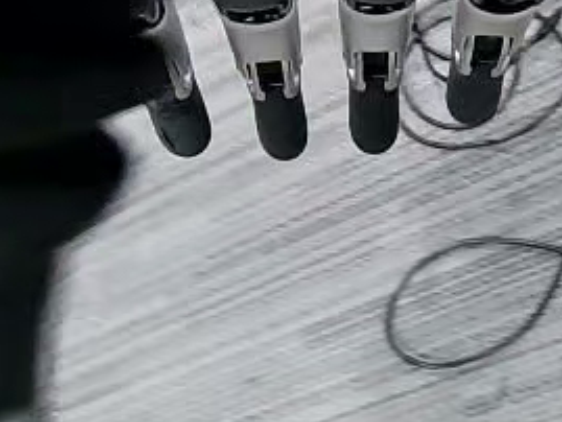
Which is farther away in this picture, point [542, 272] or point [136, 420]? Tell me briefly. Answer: Farther: point [136, 420]
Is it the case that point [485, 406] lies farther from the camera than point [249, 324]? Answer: No.
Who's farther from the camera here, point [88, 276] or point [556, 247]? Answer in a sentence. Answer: I think point [88, 276].
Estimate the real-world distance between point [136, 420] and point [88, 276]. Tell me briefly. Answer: Around 0.207 meters.
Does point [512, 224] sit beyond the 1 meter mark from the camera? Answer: No.
